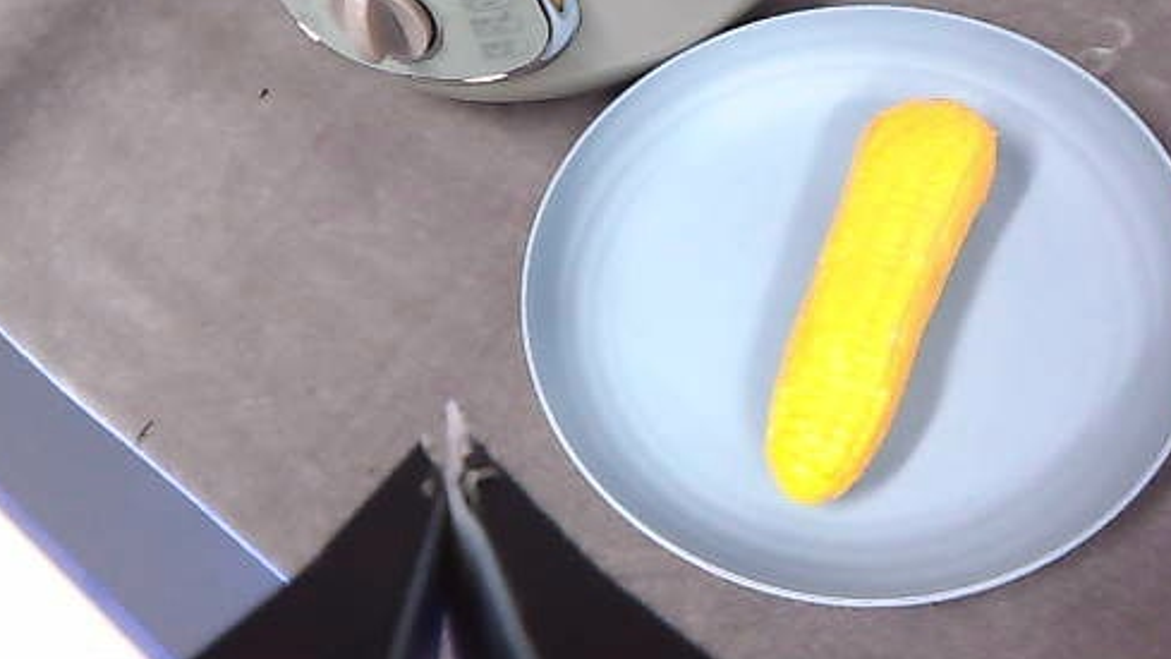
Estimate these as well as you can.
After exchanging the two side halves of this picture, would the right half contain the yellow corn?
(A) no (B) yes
A

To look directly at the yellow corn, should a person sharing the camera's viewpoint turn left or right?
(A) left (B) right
B

